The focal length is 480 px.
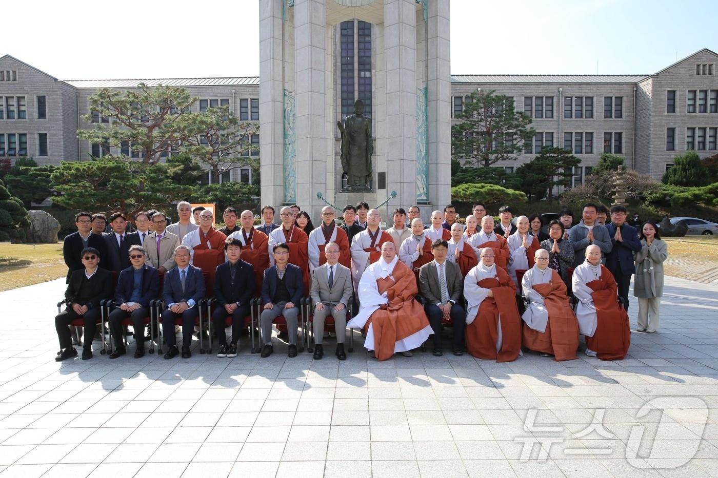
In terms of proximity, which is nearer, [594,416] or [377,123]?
[594,416]

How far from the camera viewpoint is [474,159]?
45.1 m

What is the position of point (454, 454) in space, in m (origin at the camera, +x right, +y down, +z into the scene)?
(0.78, 1.77, 3.94)

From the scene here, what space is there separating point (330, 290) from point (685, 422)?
14.4 ft

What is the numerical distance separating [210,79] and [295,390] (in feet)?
161

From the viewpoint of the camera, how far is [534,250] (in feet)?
25.0

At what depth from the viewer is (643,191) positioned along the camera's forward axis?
116ft

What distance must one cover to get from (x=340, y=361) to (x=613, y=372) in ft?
11.2

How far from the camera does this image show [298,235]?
802 centimetres

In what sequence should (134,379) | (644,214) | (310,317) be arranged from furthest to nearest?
(644,214) → (310,317) → (134,379)

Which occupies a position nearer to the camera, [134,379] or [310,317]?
[134,379]

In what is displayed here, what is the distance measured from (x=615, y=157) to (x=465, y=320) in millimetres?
39312

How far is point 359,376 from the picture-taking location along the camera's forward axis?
5887 millimetres

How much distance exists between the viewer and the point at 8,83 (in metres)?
45.3

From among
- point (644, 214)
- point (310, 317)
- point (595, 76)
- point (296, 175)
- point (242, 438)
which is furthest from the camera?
point (595, 76)

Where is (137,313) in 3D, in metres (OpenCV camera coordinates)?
(-3.08, 1.04, 6.69)

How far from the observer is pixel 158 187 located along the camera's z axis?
973 inches

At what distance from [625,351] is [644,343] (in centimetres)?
109

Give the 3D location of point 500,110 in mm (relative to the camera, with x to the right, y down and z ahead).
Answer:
(11587, -10515, 39500)

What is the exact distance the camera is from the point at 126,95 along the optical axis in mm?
30516

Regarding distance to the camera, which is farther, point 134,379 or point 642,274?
point 642,274

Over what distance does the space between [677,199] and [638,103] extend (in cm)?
2007

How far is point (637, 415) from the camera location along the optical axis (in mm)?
4641
